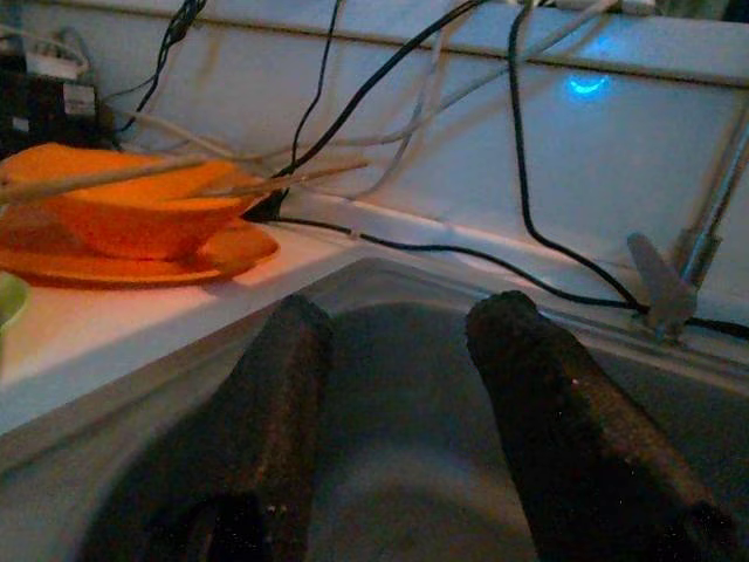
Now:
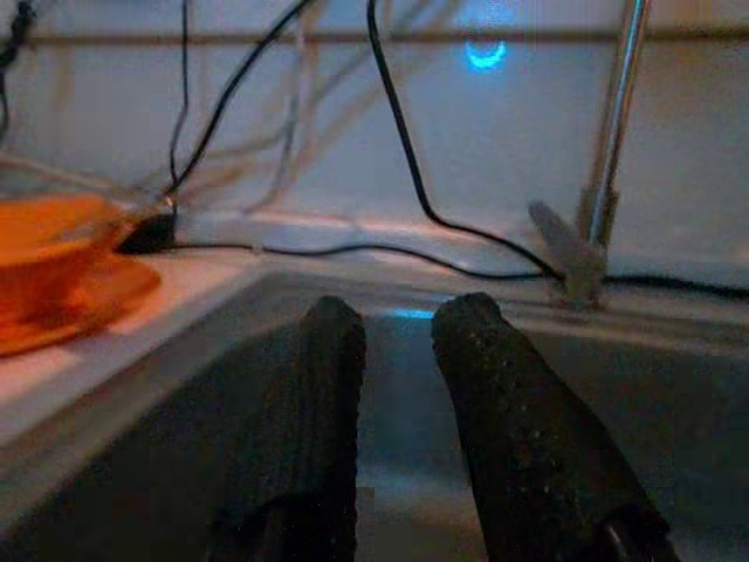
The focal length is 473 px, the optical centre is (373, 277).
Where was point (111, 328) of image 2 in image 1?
[238, 279]
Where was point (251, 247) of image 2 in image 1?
[349, 231]
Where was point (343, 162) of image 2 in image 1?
[450, 167]
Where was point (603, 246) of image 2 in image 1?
[695, 287]
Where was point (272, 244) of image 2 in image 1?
[368, 231]
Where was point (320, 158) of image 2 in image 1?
[429, 160]
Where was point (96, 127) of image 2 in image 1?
[233, 102]
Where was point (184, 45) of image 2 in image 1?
[328, 41]
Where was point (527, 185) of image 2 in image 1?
[625, 217]
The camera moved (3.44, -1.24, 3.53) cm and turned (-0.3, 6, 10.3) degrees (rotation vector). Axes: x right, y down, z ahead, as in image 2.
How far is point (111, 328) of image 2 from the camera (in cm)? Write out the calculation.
Same point in image 1: (238, 279)
Lens distortion: small
Corrected for the turn = (238, 279) rotated by (0.3, -6, -10.3) degrees = (185, 306)
Disparity in x = 185 − 111 = 74 px
Pixels from centre = 185 − 373 = -188 px
Depth = (focal length × move right − pixels from centre × move ahead) ÷ disparity = (473 × 3.44 − (-188) × 3.53) ÷ 74 = (1627.12 − (-663.64)) ÷ 74 = 2290.76 ÷ 74 = 31.0 cm
